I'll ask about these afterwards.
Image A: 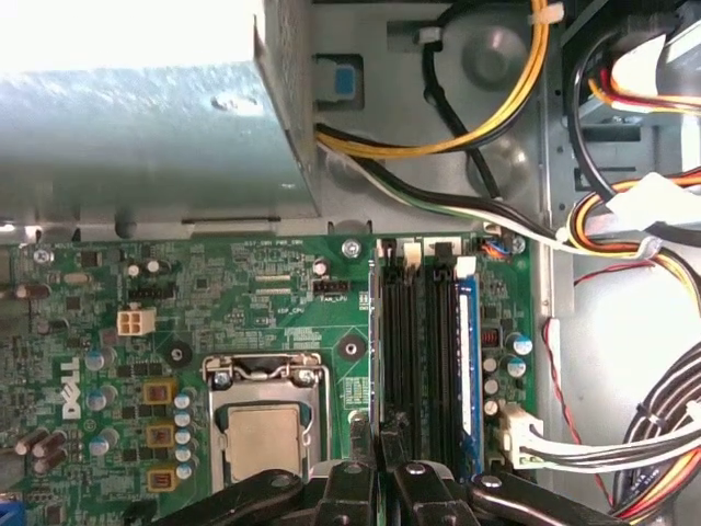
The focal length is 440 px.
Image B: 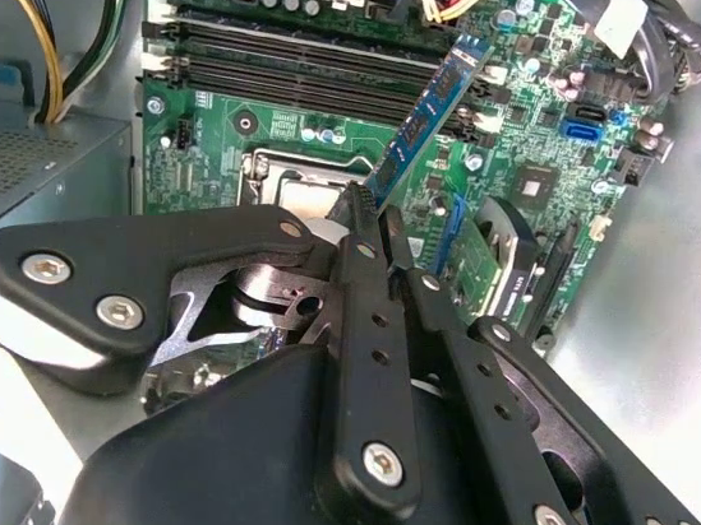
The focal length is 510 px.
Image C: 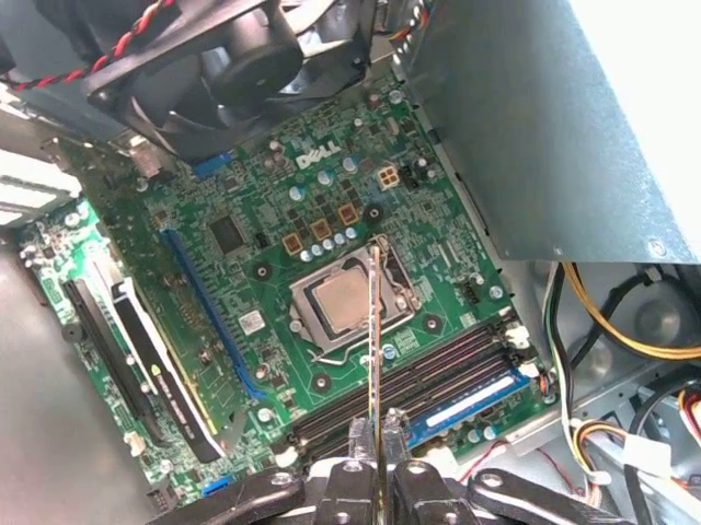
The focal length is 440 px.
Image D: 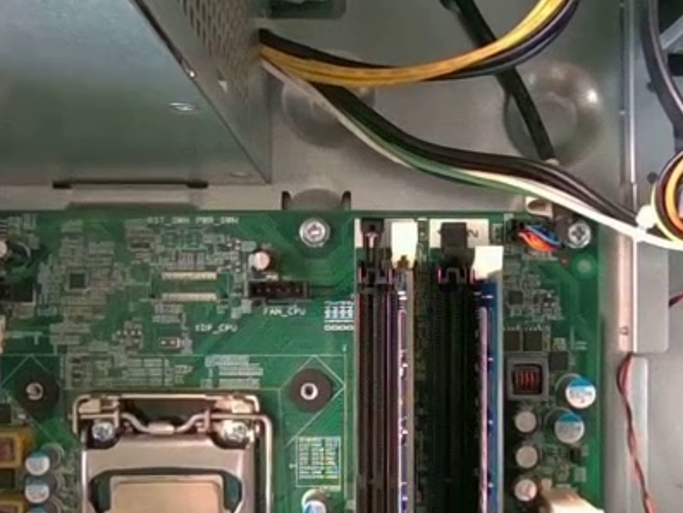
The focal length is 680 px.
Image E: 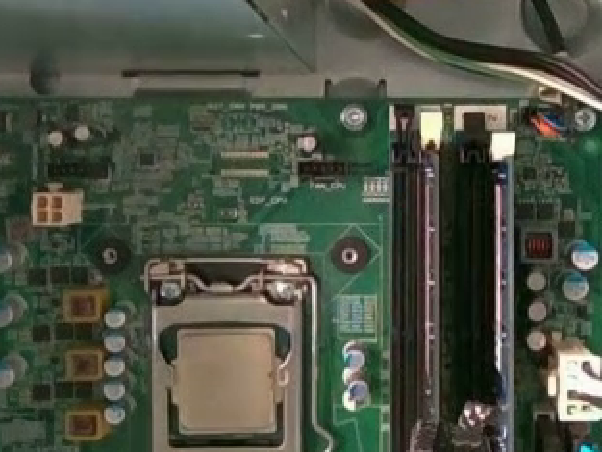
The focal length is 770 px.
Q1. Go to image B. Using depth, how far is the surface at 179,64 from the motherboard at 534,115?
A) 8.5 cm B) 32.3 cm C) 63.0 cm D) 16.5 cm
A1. D

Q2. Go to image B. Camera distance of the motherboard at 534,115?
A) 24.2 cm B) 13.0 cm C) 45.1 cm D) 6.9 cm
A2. A

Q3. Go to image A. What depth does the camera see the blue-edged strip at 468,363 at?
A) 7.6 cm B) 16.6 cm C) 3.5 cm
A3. B

